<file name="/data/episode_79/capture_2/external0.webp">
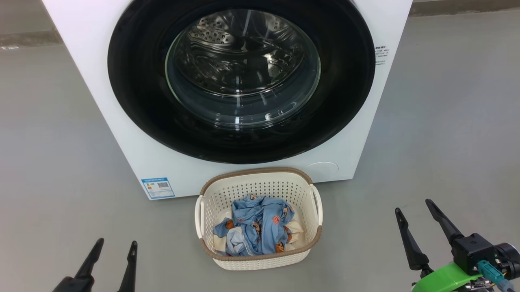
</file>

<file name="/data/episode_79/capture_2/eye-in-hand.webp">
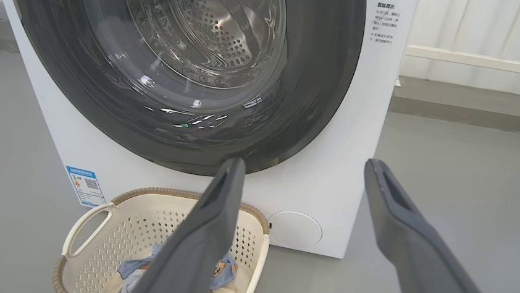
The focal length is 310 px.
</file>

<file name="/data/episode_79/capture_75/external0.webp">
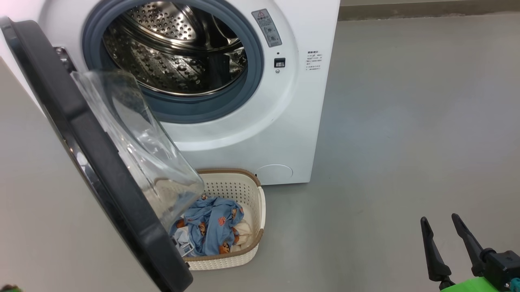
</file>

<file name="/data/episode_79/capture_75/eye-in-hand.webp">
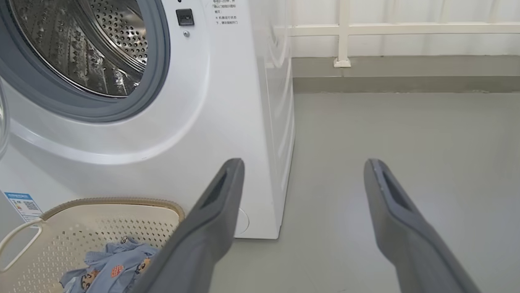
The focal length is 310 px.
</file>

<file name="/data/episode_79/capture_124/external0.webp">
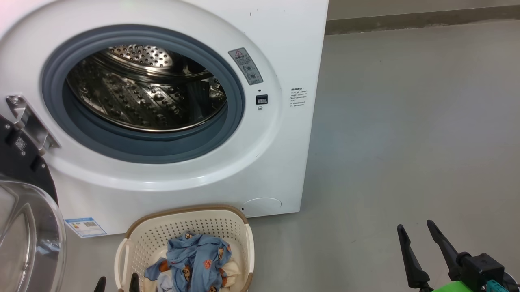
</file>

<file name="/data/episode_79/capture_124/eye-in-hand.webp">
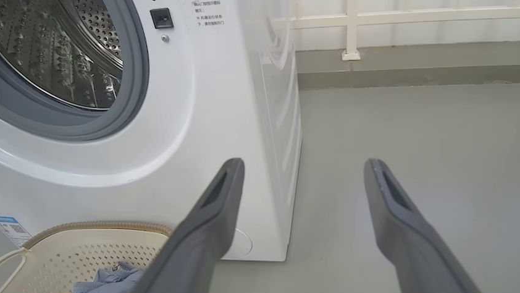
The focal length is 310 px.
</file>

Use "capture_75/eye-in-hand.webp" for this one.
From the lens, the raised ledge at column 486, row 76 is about 1.004m away.
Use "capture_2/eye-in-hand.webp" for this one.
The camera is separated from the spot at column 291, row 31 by 0.347m.
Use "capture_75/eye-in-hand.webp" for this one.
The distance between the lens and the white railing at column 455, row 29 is 1.019m.
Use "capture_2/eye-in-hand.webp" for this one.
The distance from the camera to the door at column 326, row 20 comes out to 0.311m.
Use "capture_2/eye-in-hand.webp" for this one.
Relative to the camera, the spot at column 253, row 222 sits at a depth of 0.534m.
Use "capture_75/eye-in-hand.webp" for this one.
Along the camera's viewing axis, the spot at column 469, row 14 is 1.017m out.
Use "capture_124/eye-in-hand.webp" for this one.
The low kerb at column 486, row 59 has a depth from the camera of 0.959m.
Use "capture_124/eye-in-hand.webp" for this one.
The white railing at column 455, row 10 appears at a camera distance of 0.922m.
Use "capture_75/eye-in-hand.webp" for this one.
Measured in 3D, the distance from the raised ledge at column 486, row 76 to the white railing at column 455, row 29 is 0.204m.
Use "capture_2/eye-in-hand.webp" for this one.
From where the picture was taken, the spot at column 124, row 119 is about 0.476m away.
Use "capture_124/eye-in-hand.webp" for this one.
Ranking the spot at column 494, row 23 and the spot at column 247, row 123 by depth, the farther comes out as the spot at column 494, row 23.
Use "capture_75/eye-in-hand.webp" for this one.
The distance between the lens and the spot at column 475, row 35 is 1.120m.
